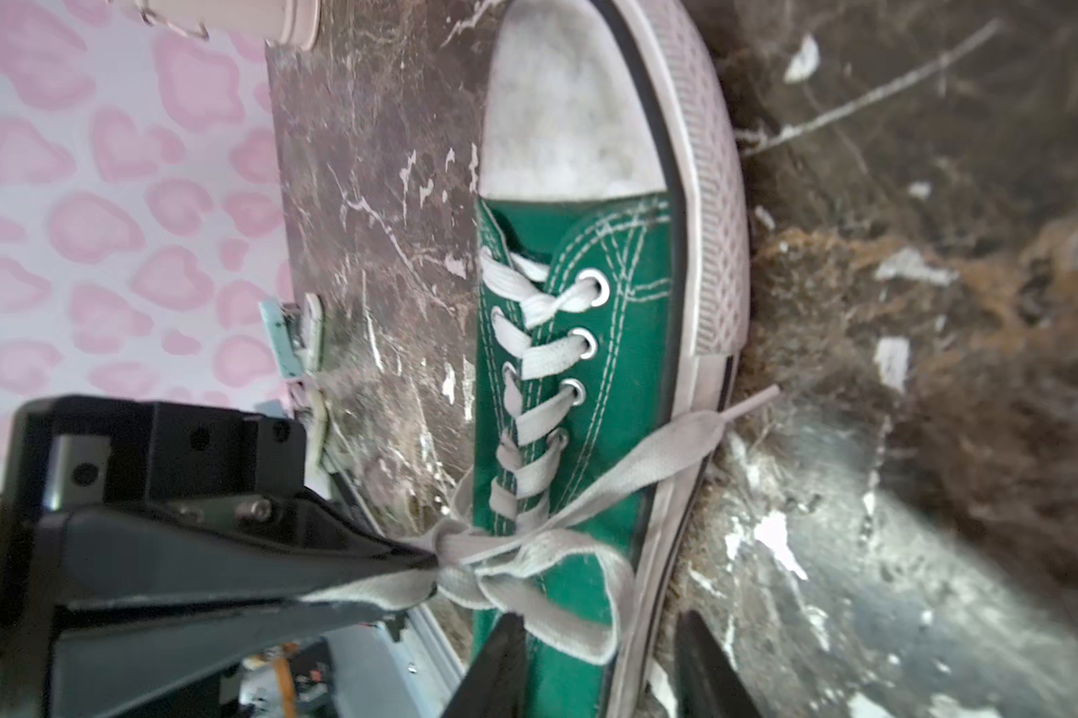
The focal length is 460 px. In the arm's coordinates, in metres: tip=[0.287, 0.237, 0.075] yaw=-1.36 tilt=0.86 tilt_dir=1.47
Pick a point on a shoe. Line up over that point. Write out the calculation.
Shoe: at (611, 209)
Where the gripper would land: (755, 520)
Offset right in the image ~ -0.023 m
Offset up in the image ~ 0.082 m
Image right, in the arm's axes = (cos(yaw), sin(yaw)) = (cos(-1.36), sin(-1.36)) = (0.209, -0.978)
Image up, in the arm's axes = (-sin(yaw), cos(yaw)) = (0.978, 0.209)
Move = offset right * image right + offset up * image up = -0.023 * (0.209, -0.978) + 0.082 * (0.978, 0.209) = (0.075, 0.040) m
Target = tip + move = (0.287, 0.237) + (0.075, 0.040) = (0.362, 0.277) m
Distance to move = sqrt(0.075**2 + 0.040**2) = 0.085 m
Lined up to begin with (within 0.02 m)? 0.085 >= 0.02, so no
